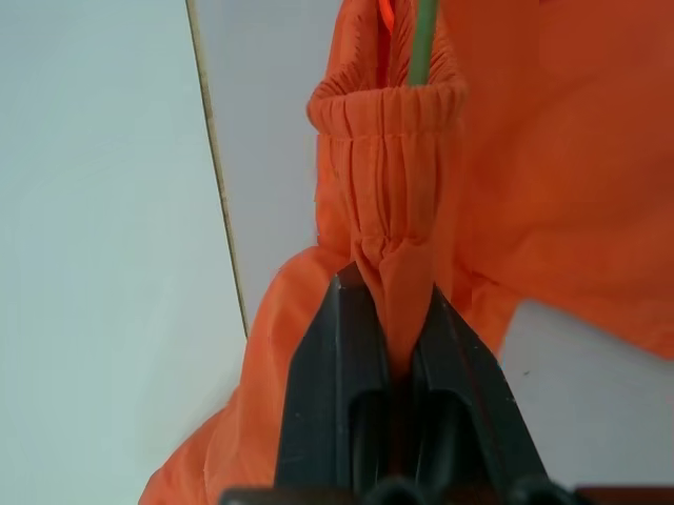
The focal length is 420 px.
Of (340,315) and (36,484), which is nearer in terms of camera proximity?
(340,315)

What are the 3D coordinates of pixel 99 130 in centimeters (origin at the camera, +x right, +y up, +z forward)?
(-21.9, 11.4, 38.0)

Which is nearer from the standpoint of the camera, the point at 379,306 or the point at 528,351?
the point at 379,306

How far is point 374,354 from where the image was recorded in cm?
6.1

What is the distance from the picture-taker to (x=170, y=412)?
303 millimetres

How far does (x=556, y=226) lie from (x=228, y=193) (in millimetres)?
227

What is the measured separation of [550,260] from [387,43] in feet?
0.48

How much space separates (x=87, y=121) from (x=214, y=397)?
0.29 meters

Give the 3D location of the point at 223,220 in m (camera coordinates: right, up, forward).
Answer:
(-0.087, 0.026, 0.318)

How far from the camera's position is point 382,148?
0.204ft

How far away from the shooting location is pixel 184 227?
1.083ft

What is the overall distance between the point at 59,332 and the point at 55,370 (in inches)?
1.25

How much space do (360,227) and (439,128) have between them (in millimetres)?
19

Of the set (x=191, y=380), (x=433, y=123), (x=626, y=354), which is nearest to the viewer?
(x=433, y=123)

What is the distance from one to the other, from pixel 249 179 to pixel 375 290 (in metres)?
0.27

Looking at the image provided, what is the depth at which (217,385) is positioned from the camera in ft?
0.96

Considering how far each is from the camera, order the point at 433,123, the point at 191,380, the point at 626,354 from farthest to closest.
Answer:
the point at 191,380, the point at 626,354, the point at 433,123

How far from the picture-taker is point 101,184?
1.208ft

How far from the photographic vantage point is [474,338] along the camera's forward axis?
0.07m

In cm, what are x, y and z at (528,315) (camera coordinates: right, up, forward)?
(9.9, -3.2, 21.6)

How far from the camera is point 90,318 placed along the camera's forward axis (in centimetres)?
34.7

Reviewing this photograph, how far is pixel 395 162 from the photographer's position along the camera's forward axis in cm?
6.2
